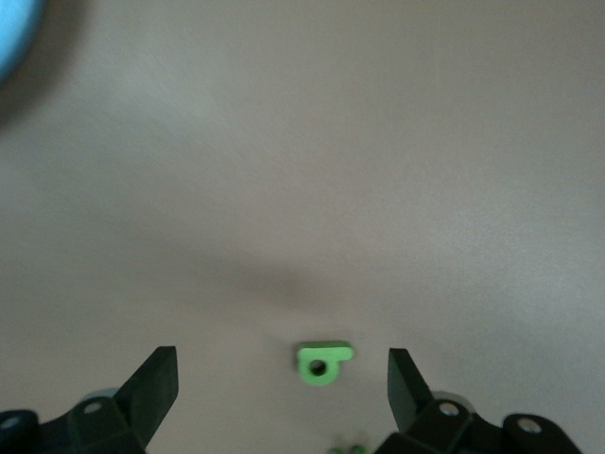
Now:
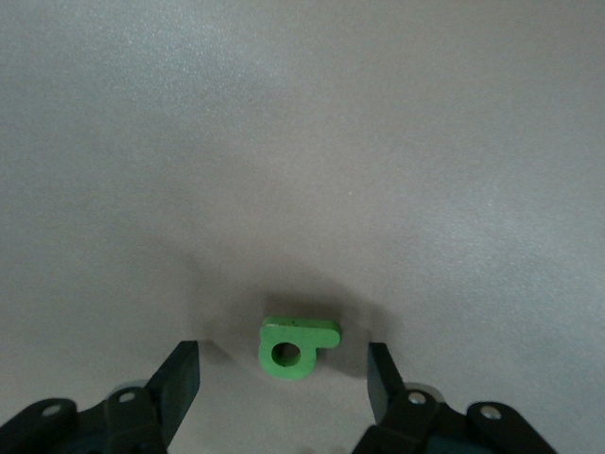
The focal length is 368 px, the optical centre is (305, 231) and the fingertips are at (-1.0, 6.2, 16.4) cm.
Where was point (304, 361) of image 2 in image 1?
[331, 371]
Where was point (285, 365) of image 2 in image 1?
[318, 375]
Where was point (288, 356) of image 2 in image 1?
[319, 368]
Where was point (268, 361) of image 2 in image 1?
[307, 374]
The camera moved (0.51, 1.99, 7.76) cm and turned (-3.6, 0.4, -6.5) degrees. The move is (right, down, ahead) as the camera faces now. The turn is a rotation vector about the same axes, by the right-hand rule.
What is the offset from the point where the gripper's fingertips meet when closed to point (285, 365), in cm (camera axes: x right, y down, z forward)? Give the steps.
Match in image 1: (318, 375)
Lens distortion: small, but the parallax is too slight for a reliable depth
Estimated depth ≈ 14.7 cm
Right of the camera = (x - centre x) · depth / focal length = (285 - 305) · 14.7 / 368 = -0.8 cm
Down from the camera = (y - centre y) · depth / focal length = (365 - 231) · 14.7 / 368 = 5.4 cm
From the fingertips = (right, down, depth) - fingertips = (-0.8, 5.4, 14.7) - (-1.0, 6.2, 16.4) = (0.2, -0.8, -1.7) cm
Would the fingertips close on that exact spot? yes
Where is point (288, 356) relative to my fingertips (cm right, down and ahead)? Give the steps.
Match in image 1: (319, 368)
Lens distortion: small
With the camera's turn undone = (319, 368) rotated by (3.6, -0.4, 6.5) degrees = (302, 343)
Disparity in x = 302 - 288 = 14 px
Pixels from centre = 302 - 305 = -3 px
Depth = (focal length · move right - pixels from centre · move ahead) / disparity = (368 · 0.51 - (-3) · 7.76) / 14 = (187.68 - (-23.28)) / 14 = 210.96 / 14 = 15.1 cm
Right of the camera = (x - centre x) · depth / focal length = (288 - 305) · 15.1 / 368 = -0.7 cm
Down from the camera = (y - centre y) · depth / focal length = (356 - 231) · 15.1 / 368 = 5.1 cm
From the fingertips = (right, down, depth) - fingertips = (-0.7, 5.1, 15.1) - (-1.0, 6.2, 16.4) = (0.3, -1.1, -1.3) cm
Would the fingertips close on that exact spot? maybe
